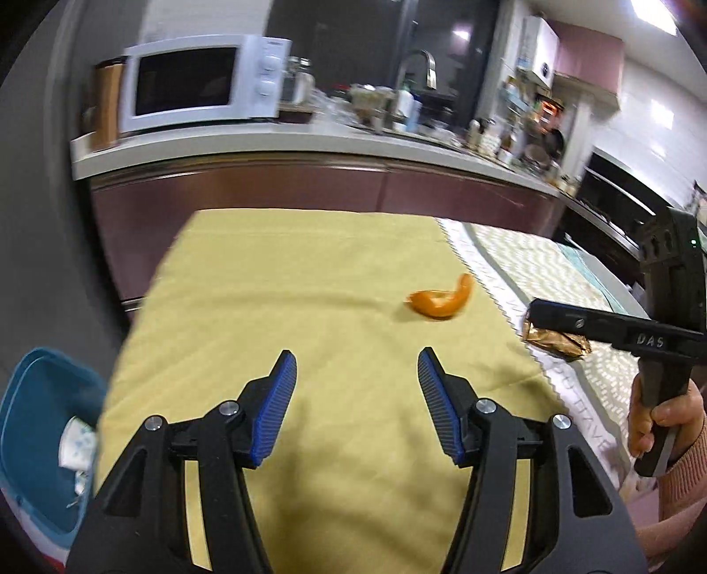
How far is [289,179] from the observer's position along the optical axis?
559 millimetres

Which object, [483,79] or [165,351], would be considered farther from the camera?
[483,79]

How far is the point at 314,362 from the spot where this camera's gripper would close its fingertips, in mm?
61

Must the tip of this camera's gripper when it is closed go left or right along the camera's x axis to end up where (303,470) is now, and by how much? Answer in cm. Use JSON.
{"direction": "left", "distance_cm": 2.8}

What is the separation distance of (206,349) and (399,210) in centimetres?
69.9

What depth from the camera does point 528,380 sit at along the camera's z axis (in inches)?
7.88

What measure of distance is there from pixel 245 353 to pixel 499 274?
335 millimetres

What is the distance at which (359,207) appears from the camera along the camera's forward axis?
698mm

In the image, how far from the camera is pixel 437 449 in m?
0.14

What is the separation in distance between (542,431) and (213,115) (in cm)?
77.7

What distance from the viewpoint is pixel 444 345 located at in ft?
0.72

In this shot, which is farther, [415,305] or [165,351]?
[415,305]

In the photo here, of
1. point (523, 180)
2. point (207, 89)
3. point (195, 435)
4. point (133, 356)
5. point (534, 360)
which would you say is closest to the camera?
point (195, 435)

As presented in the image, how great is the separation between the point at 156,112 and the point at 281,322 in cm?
68.0

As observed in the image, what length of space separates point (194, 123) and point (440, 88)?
1499mm

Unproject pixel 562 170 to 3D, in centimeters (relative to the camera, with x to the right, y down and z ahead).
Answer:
(160.0, -89.1, 152.2)

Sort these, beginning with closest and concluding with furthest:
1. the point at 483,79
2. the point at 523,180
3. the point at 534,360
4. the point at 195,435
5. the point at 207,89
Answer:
the point at 195,435 < the point at 534,360 < the point at 207,89 < the point at 523,180 < the point at 483,79

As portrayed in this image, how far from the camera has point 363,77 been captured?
3.403 ft

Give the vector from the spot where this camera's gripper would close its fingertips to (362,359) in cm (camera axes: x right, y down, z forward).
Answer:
(0.4, 1.9, 6.2)

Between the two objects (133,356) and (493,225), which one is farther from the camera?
(493,225)

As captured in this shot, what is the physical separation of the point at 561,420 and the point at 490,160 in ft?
4.90

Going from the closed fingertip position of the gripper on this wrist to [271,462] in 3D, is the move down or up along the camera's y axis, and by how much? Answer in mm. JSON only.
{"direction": "down", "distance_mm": 61}

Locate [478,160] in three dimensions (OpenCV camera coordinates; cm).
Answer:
(47.2, -48.3, 90.0)

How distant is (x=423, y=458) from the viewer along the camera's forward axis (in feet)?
0.45

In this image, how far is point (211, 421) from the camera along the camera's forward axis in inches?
2.59

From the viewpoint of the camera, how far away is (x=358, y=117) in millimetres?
975

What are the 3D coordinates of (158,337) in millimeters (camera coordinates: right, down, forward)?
(-147, 38, 160)
